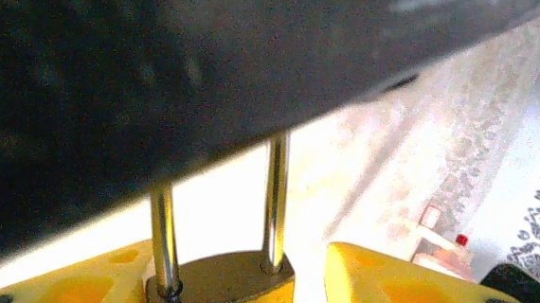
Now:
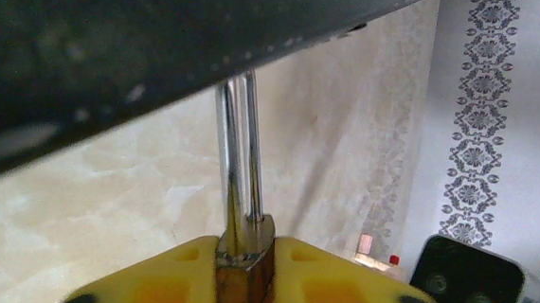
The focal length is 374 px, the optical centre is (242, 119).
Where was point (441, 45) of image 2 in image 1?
out of view
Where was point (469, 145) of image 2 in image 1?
out of view
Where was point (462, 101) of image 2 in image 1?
out of view
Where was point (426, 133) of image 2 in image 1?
[533, 106]
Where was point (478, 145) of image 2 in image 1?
out of view
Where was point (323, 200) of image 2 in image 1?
[389, 162]
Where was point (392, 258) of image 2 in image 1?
[460, 237]
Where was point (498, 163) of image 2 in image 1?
out of view
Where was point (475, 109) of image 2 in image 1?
out of view
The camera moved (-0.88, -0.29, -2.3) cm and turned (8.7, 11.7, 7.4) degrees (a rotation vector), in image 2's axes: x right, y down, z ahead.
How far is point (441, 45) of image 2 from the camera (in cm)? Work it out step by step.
In image 1: out of view, so can't triangulate
Depth ≈ 64.8 cm
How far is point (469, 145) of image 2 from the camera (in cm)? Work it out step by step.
In image 1: out of view, so can't triangulate
Depth ≈ 59.2 cm
